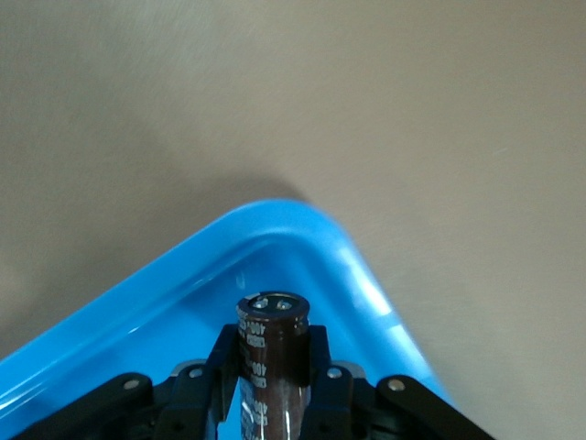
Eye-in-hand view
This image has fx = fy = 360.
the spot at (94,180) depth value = 16 centimetres.
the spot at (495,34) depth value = 17 centimetres.
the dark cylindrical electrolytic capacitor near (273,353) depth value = 13 centimetres.
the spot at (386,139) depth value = 17 centimetres.
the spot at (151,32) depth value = 16 centimetres.
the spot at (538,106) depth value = 18 centimetres.
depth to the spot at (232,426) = 19 centimetres.
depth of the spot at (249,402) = 14 centimetres.
